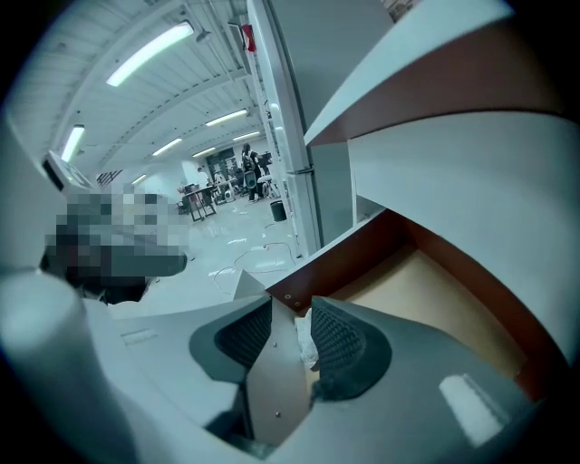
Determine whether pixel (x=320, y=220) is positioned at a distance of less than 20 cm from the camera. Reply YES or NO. NO
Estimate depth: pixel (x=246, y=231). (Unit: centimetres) 179.1 cm
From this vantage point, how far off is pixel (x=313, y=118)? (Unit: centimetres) 30.0 cm
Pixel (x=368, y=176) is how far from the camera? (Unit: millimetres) 145 mm
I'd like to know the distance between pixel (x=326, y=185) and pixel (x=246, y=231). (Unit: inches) 62.4 in
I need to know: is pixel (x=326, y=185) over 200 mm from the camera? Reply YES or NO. YES
